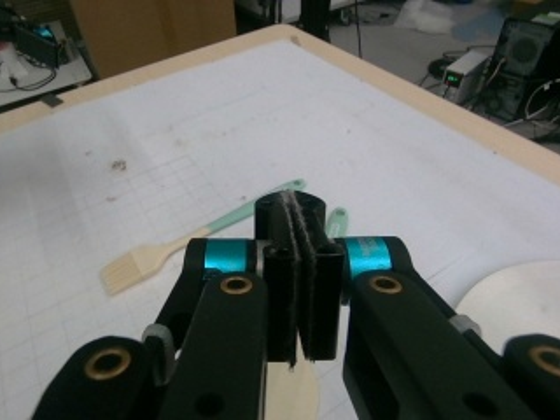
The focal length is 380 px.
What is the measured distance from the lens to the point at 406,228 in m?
0.337

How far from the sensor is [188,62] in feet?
2.063

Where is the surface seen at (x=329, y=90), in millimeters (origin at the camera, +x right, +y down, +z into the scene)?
(65, -159, 510)

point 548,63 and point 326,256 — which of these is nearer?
point 326,256

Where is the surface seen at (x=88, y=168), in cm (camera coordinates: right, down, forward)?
(-21.8, -4.7, 41.4)

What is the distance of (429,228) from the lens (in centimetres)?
33.6

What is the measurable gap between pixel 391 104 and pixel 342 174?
5.74 inches

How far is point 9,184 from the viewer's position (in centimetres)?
40.0

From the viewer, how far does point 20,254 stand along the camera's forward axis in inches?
12.94

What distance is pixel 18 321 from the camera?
28.1cm

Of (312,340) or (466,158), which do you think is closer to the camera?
(312,340)

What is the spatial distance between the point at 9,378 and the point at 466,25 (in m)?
2.615

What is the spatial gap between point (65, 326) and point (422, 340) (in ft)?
0.976

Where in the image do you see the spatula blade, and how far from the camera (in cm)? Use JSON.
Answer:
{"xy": [293, 389], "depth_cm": 24.2}

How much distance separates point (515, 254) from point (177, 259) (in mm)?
272

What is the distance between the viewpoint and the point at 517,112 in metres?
1.504

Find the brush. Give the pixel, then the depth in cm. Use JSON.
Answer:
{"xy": [139, 263], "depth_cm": 30.9}

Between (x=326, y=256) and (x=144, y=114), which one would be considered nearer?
(x=326, y=256)

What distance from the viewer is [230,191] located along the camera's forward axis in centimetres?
37.7
